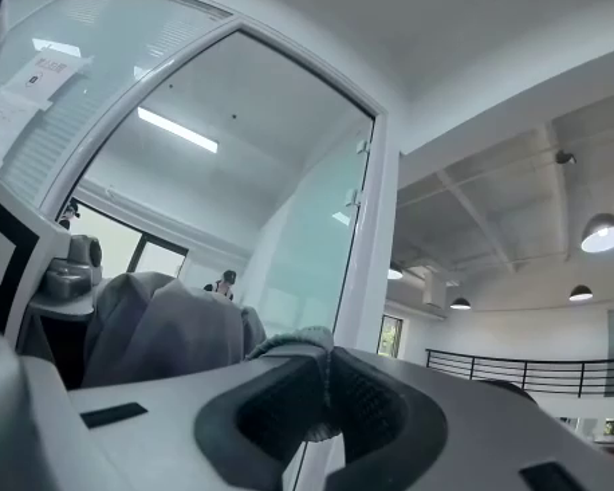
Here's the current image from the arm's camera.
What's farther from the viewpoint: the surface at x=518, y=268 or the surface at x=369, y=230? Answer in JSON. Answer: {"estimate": "surface at x=518, y=268"}
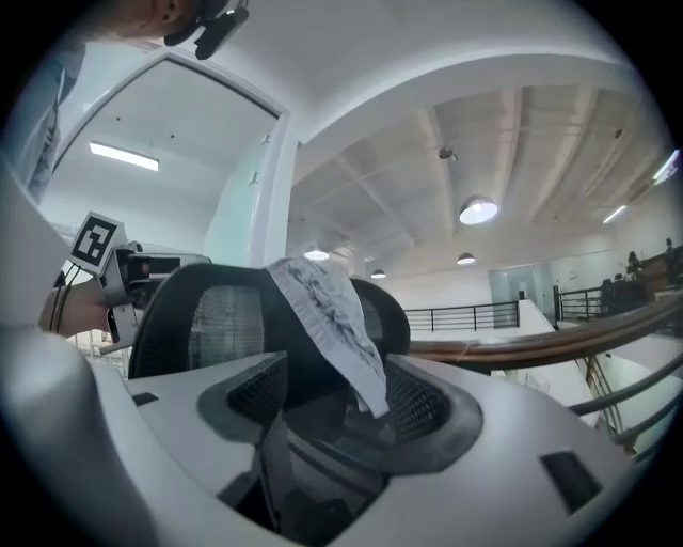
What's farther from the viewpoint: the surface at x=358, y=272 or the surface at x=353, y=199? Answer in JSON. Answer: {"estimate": "surface at x=358, y=272"}
